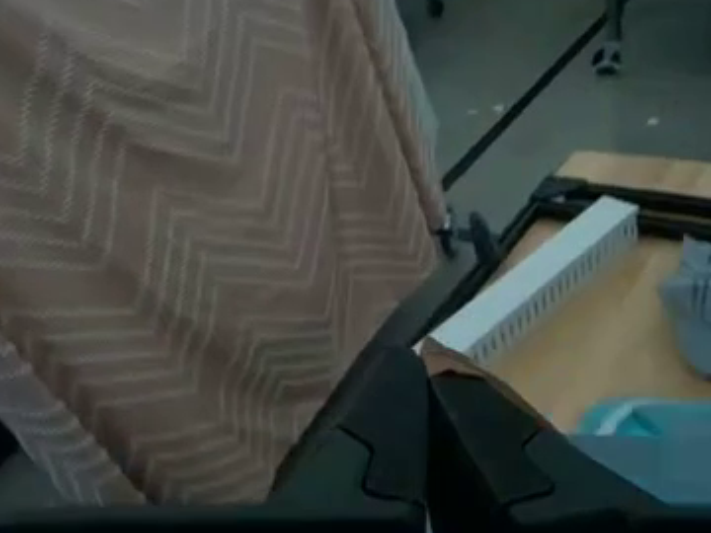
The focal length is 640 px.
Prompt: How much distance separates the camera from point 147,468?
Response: 119.9 cm

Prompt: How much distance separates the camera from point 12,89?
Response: 93.7 cm

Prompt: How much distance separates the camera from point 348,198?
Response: 155.7 cm

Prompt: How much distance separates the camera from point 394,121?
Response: 158.1 cm

